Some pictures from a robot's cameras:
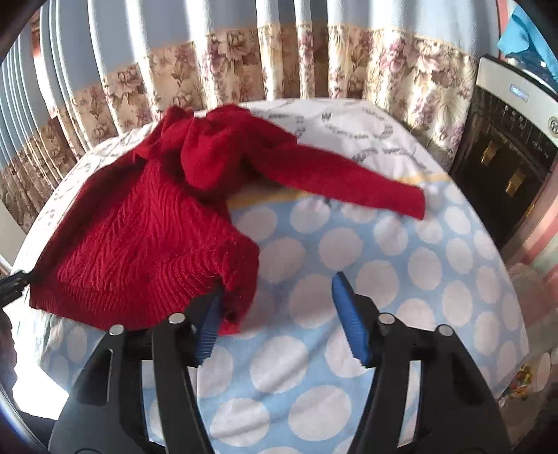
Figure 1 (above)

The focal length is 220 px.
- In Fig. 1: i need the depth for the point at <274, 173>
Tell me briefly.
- The depth at the point at <274, 173> is 0.257 meters.
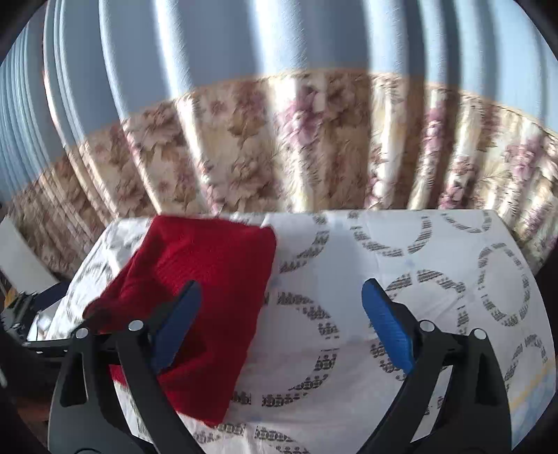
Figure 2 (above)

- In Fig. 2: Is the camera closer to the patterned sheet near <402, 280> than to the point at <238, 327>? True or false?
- False.
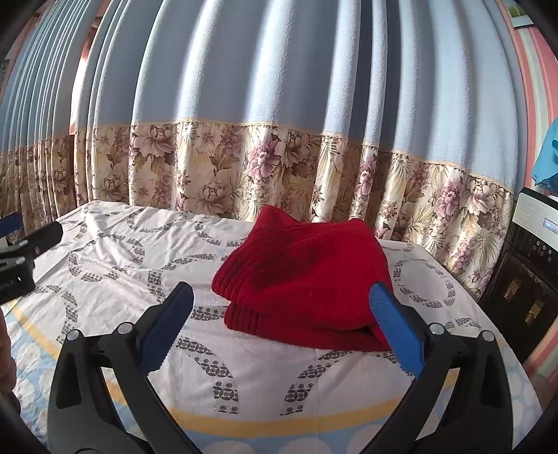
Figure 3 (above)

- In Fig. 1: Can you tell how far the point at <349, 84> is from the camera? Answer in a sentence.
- The distance between the lens and the point at <349, 84> is 0.610 meters.
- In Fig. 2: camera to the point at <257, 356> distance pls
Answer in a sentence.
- From where the picture was taken, the point at <257, 356> is about 0.219 meters away.
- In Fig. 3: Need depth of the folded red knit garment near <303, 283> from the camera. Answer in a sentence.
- The camera sees the folded red knit garment near <303, 283> at a depth of 0.235 meters.
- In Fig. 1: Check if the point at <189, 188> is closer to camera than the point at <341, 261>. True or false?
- False.
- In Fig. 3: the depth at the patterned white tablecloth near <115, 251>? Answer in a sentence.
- The patterned white tablecloth near <115, 251> sits 0.303 meters from the camera.
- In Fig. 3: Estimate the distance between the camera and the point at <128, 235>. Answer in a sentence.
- The point at <128, 235> has a depth from the camera of 0.365 meters.
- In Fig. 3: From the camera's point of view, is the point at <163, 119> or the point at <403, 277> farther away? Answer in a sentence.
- For the point at <403, 277> versus the point at <163, 119>, the deeper object is the point at <163, 119>.
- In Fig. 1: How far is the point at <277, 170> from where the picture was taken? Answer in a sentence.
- The camera's distance to the point at <277, 170> comes out to 0.257 meters.
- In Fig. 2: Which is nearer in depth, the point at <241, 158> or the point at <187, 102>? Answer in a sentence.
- In the comparison between the point at <241, 158> and the point at <187, 102>, the closer to the camera is the point at <187, 102>.
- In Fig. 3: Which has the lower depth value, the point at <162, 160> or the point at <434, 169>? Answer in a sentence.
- When the point at <162, 160> and the point at <434, 169> are compared by distance to the camera, the closer is the point at <434, 169>.
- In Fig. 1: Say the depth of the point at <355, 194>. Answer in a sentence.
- The camera sees the point at <355, 194> at a depth of 0.239 meters.
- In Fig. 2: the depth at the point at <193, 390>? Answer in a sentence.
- From the lens, the point at <193, 390> is about 0.131 meters away.
